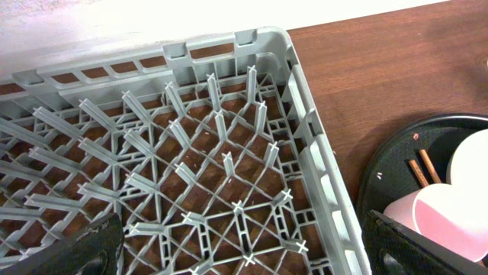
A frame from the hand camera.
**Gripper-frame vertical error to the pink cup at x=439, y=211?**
117 mm down

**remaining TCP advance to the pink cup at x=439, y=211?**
Approx. 135 mm

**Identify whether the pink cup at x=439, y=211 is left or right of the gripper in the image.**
Right

